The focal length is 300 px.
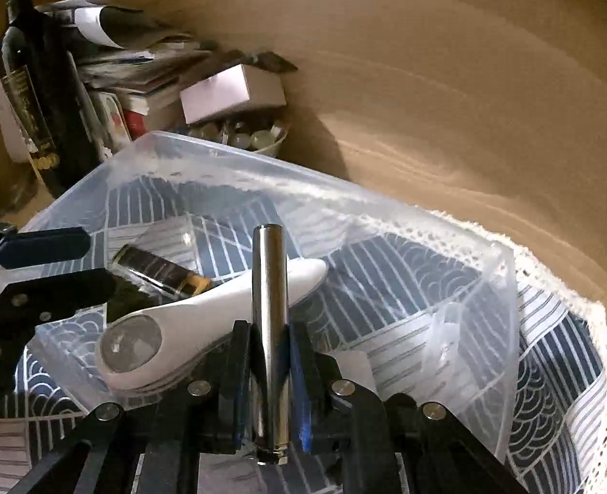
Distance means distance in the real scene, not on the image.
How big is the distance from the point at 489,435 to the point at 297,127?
31.4 centimetres

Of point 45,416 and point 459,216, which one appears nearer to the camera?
point 45,416

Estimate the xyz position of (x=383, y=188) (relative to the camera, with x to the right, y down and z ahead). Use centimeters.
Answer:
(8.3, -6.0, 29.5)

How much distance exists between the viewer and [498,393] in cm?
15.3

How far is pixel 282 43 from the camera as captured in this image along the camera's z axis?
0.762 feet

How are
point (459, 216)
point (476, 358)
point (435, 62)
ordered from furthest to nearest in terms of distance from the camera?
1. point (459, 216)
2. point (435, 62)
3. point (476, 358)

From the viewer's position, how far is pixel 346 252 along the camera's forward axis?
22.2cm

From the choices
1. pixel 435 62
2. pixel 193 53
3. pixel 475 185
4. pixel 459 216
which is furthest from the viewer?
pixel 459 216

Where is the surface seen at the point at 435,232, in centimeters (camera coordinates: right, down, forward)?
(10.7, -1.3, 22.4)

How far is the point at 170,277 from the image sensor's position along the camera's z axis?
17.8 centimetres

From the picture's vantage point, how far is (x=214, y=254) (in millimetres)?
208

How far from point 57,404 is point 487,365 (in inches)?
11.25

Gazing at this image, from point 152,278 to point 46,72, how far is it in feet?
0.72

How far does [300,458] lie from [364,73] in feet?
0.93

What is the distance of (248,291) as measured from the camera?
0.16 meters

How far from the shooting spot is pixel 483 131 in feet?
0.69

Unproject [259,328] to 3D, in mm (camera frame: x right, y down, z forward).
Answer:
(-17, 32, 113)

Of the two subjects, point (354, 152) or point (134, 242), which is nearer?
point (134, 242)

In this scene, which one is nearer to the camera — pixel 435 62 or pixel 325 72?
pixel 435 62

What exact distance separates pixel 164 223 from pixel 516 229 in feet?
1.09

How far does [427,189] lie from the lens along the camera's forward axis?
273 mm

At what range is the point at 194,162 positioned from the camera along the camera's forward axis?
0.747 feet

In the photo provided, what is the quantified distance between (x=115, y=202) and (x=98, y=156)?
0.08m
